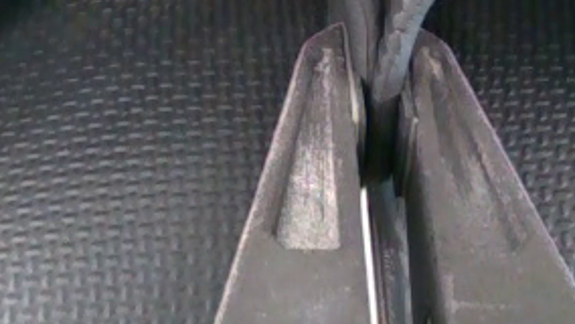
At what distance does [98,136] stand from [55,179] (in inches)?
0.43

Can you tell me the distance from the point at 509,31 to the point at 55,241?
95mm

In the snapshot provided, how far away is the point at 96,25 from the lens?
13.4 centimetres

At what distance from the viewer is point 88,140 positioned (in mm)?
129

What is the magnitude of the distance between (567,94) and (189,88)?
0.074m

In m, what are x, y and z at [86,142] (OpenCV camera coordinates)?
(-0.038, -0.004, 0.129)

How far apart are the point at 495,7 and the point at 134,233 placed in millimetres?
81

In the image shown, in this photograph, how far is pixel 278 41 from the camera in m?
0.129

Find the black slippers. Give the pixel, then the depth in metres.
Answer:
(128, 63), 0.133 metres

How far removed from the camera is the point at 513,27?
0.126 meters

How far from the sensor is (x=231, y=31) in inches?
5.17

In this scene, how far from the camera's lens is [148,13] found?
0.134 meters

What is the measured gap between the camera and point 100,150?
12.9 centimetres

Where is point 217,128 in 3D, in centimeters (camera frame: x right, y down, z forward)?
(-1.3, -0.7, 12.8)

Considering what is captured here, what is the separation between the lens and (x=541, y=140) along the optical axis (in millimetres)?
122
